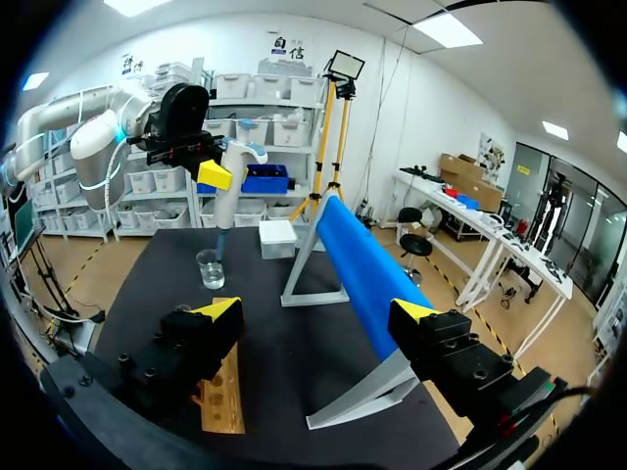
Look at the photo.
Estimate the camera's range to the spot at pixel (428, 276).
(a) 6.1 feet
(b) 3.3 feet
Answer:
a
Estimate the camera's range to the spot at pixel (376, 197).
(a) 20.0 feet
(b) 2.0 feet
(c) 4.2 feet
(d) 9.2 feet
Answer:
d
Estimate the camera's range to the spot at pixel (485, 140).
(a) 9.1 feet
(b) 5.1 feet
Answer:
a
